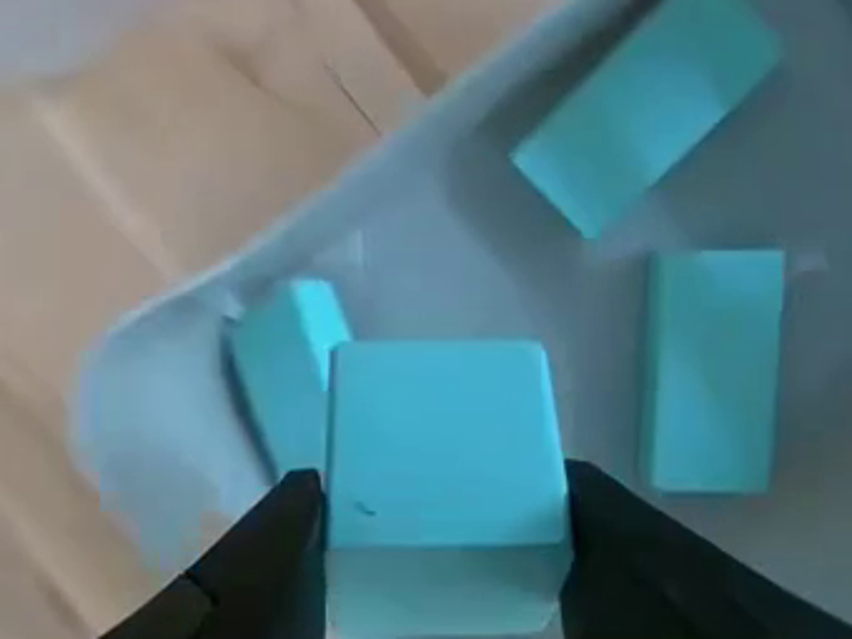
Would a right-to-left scan of this photo reach the light blue cube at 449,487 before the light blue rectangular block at 286,334? -> yes
Suppose the lens is sharp at the distance of the light blue rectangular block at 286,334. Is the light blue cube at 449,487 blurry from being behind the focus or in front of the focus? -> in front of the focus
If the light blue rectangular block at 286,334 and the light blue cube at 449,487 swapped places, which way would the light blue cube at 449,487 have to move across the image, right or left? -> left
